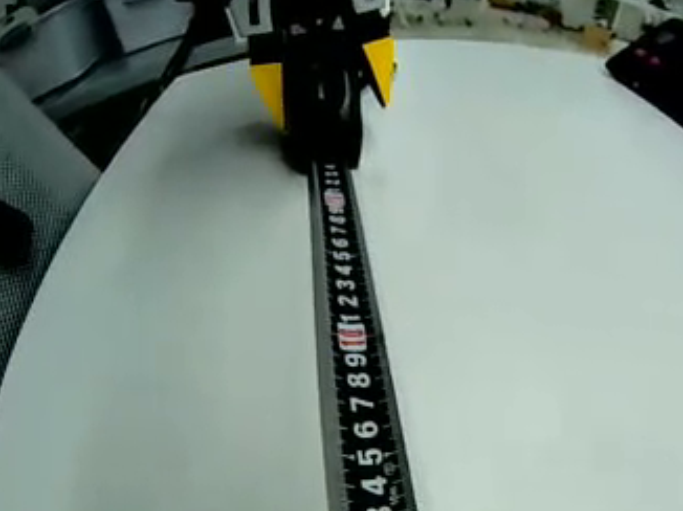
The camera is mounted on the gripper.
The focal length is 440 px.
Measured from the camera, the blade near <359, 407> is 14.9 cm away.
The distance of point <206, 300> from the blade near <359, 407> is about 9.9 cm.
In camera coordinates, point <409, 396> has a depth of 15.5 cm.
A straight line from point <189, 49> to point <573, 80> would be 97.1 cm long.
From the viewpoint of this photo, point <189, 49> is 105.3 cm away.
